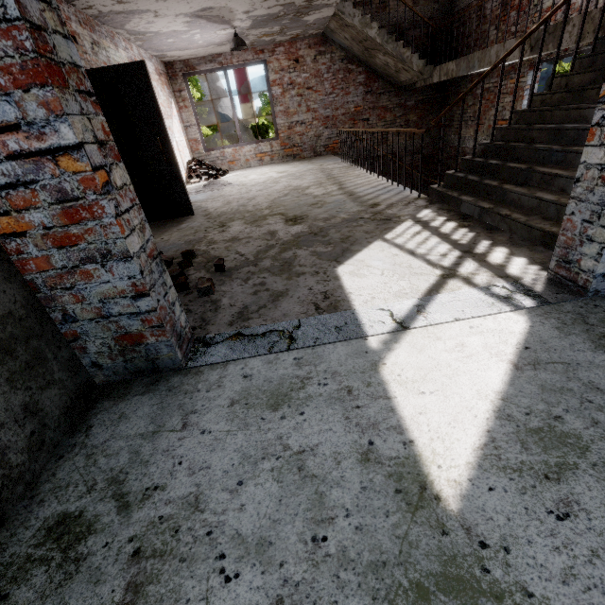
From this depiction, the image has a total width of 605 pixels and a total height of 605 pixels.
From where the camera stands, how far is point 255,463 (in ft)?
3.96

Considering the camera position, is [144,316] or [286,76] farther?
[286,76]

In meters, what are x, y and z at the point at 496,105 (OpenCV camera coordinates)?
(2.26, -2.29, 3.52)

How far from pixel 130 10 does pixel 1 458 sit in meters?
7.29

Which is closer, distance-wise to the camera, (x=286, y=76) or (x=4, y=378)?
(x=4, y=378)

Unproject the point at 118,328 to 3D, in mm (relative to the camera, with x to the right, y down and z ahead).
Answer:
(-968, 137, 1592)

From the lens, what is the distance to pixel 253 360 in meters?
1.75

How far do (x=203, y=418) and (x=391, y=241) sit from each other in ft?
7.62

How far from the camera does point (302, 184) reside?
630cm

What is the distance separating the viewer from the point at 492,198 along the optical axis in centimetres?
317

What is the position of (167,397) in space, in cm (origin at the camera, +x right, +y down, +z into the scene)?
(-71, 50, 159)

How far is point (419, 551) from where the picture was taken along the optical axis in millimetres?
897

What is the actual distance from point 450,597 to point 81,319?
1.83 metres

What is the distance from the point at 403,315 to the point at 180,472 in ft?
4.74

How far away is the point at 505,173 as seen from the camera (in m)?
3.20

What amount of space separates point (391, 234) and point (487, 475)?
8.01ft

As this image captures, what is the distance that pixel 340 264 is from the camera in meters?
2.67

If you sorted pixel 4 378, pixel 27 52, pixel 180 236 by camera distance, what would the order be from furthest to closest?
1. pixel 180 236
2. pixel 4 378
3. pixel 27 52

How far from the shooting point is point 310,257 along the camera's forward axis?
2904 mm

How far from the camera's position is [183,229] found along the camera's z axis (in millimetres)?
4562

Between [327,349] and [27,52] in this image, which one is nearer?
[27,52]

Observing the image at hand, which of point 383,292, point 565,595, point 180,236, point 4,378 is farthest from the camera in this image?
point 180,236

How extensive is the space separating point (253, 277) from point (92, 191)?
1532mm
